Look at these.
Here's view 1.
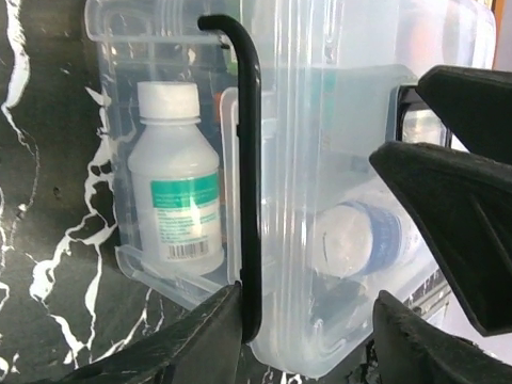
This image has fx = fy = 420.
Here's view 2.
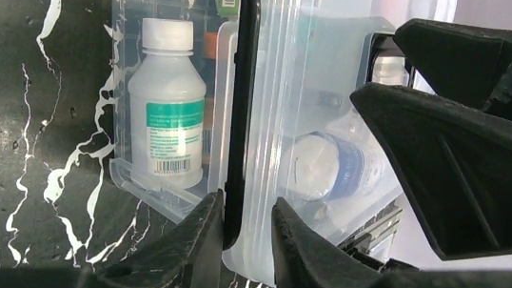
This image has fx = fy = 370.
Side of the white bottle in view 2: left.
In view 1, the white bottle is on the left.
